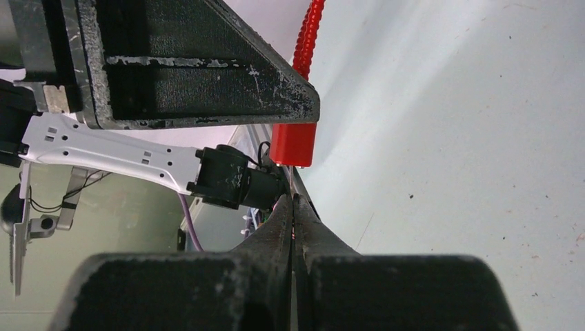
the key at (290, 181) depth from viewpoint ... 0.467 metres
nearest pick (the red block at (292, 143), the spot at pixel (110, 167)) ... The red block at (292, 143)
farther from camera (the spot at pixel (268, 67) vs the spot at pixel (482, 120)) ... The spot at pixel (482, 120)
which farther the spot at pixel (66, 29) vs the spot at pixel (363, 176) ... The spot at pixel (363, 176)
